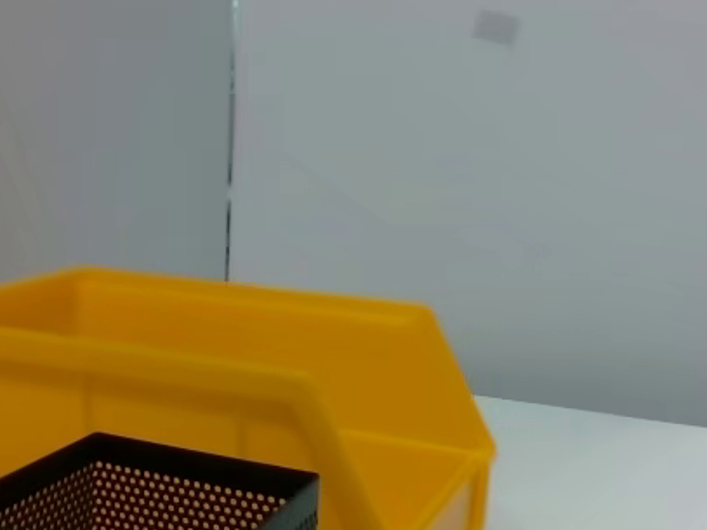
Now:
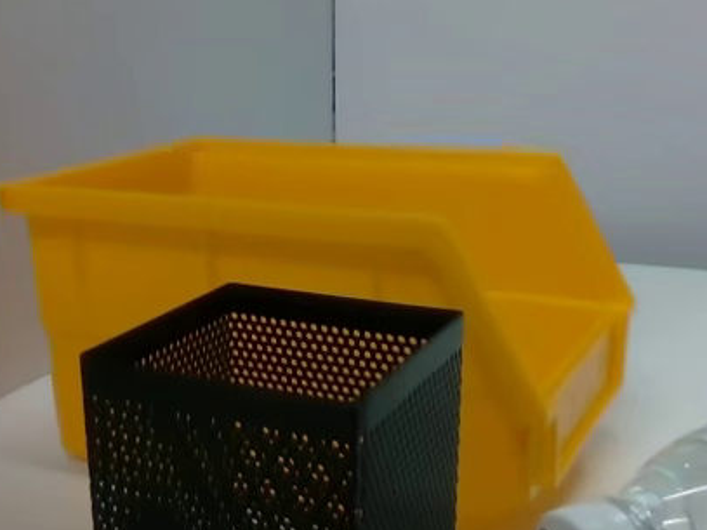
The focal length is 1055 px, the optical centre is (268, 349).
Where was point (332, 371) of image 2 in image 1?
[192, 524]
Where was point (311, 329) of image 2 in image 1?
[174, 482]
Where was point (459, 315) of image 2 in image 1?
[316, 477]
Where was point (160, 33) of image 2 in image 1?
[54, 160]
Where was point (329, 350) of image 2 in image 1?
[190, 504]
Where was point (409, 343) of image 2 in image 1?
[267, 501]
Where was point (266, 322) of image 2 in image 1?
[131, 473]
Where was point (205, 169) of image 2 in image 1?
[90, 298]
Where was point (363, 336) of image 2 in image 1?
[224, 492]
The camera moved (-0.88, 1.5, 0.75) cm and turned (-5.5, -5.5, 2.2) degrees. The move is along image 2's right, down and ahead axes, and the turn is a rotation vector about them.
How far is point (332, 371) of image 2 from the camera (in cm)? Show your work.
In image 1: (192, 524)
Lens distortion: small
Without the rotation = (192, 524) rotated by (5.5, 5.5, -2.2) degrees = (298, 422)
Disparity in y = 422 − 371 = 51 px
Pixels from centre = 422 − 349 = 73 px
Depth = (focal length × move down − pixels from centre × move ahead) / disparity = (1055 × 1.5 − 73 × 0.75) / 51 = (1582.5 − 54.75) / 51 = 1527.75 / 51 = 30.0 cm
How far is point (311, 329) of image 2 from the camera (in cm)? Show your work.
In image 1: (174, 482)
Lens distortion: small
Without the rotation = (174, 482) rotated by (5.5, 5.5, -2.2) degrees = (279, 381)
Disparity in y = 381 − 329 = 52 px
Pixels from centre = 381 − 349 = 32 px
Depth = (focal length × move down − pixels from centre × move ahead) / disparity = (1055 × 1.5 − 32 × 0.75) / 52 = (1582.5 − 24) / 52 = 1558.5 / 52 = 30.0 cm
